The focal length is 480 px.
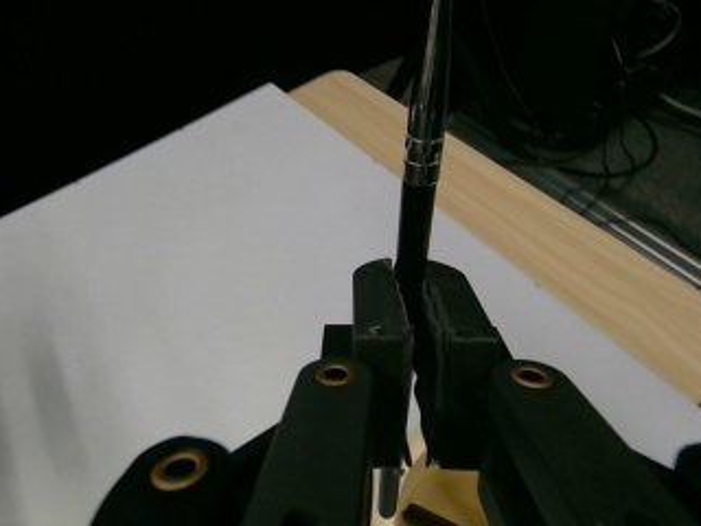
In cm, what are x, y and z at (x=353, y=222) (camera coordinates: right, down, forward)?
(0.3, -3.6, 42.3)

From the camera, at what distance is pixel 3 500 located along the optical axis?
1.032ft

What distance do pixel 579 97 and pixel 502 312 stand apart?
113.7 centimetres

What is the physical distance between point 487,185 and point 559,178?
100.7 cm

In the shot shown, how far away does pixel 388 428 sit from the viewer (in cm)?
8.0

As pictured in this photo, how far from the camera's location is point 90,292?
16.32 inches

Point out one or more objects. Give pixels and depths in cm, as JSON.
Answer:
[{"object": "slim black brush handle", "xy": [417, 207], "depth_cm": 9.2}]

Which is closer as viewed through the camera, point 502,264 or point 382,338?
point 382,338

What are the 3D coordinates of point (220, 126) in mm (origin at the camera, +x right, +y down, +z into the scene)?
(-146, -154, 536)

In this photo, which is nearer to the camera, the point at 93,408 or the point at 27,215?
the point at 93,408

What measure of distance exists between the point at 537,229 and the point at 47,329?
0.43m

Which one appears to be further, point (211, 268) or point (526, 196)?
point (526, 196)

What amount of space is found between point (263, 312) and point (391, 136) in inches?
9.95

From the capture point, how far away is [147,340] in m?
0.38

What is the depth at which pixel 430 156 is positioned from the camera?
0.284ft

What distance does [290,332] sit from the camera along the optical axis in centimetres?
36.3

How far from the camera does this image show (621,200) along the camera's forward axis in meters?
1.26

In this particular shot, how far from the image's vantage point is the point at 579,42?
1.16 metres
